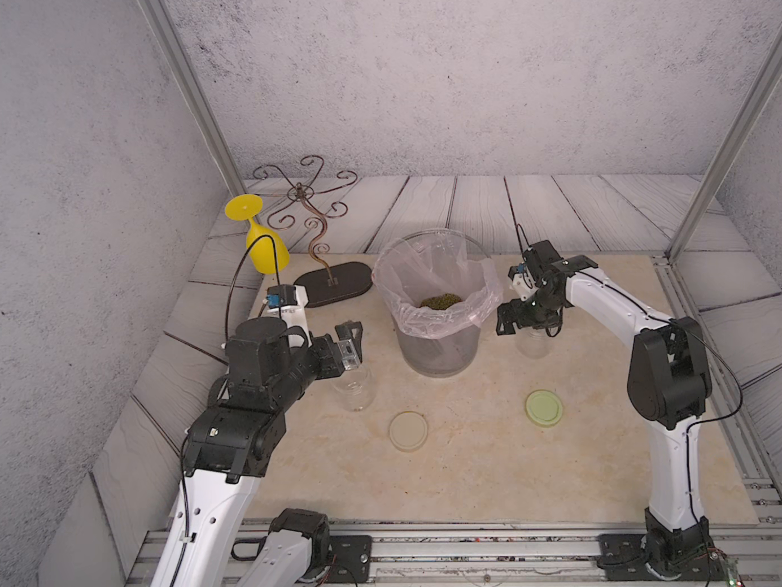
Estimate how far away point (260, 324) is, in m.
0.507
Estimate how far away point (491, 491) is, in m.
0.823
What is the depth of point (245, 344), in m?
0.466
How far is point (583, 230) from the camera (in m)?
1.217
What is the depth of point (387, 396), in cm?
95.6
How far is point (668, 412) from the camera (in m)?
0.561
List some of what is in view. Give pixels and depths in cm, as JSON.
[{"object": "green jar lid", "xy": [542, 406], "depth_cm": 92.6}, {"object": "grey bin with plastic liner", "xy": [413, 266], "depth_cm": 93.2}, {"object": "pile of green mung beans", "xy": [446, 299], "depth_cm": 102.8}]
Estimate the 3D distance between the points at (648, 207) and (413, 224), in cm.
64.2
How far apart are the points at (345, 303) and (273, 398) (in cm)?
64.1
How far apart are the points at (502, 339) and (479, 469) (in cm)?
31.5
